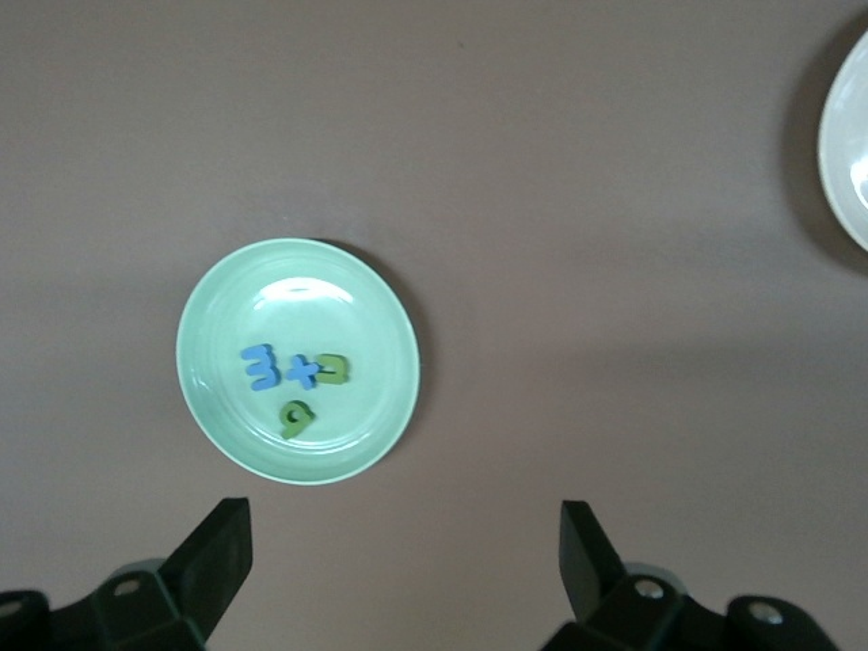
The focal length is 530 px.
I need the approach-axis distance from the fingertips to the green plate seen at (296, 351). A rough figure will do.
28 cm
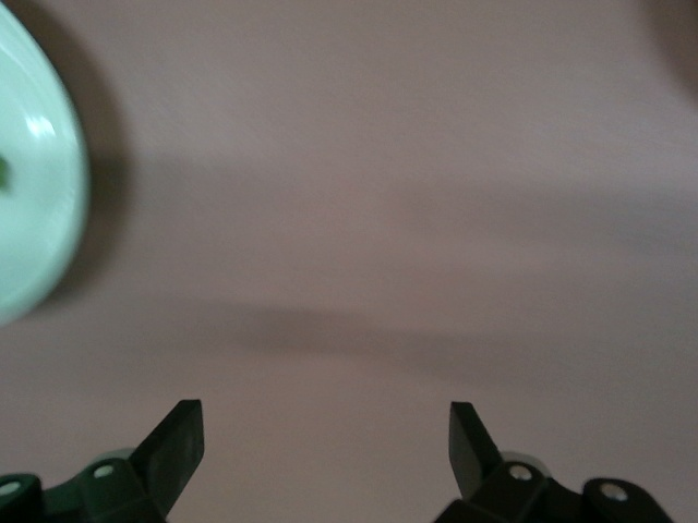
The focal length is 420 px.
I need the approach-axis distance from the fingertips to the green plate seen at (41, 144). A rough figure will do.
9 cm
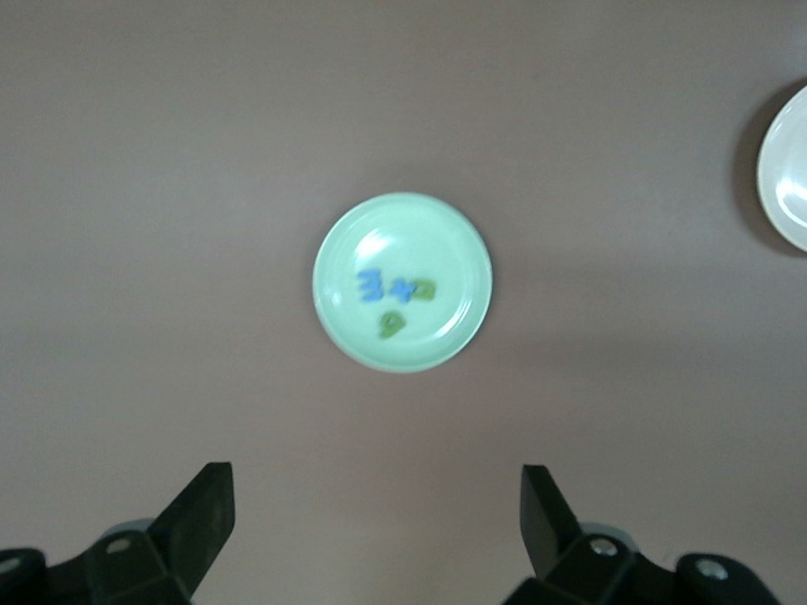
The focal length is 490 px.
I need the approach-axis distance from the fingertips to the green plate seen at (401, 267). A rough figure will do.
41 cm
